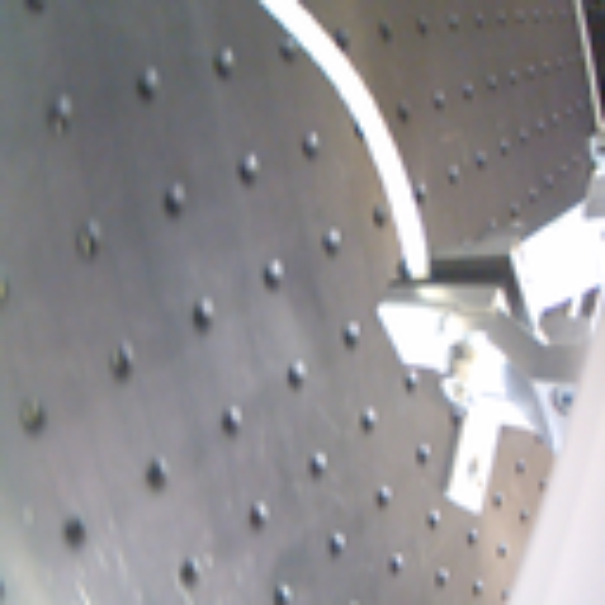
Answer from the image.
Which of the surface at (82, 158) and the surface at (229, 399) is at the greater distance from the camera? surface at (229, 399)
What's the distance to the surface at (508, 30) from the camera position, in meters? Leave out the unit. 0.242
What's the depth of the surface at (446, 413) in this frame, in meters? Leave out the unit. 0.204
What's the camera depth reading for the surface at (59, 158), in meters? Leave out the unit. 0.111
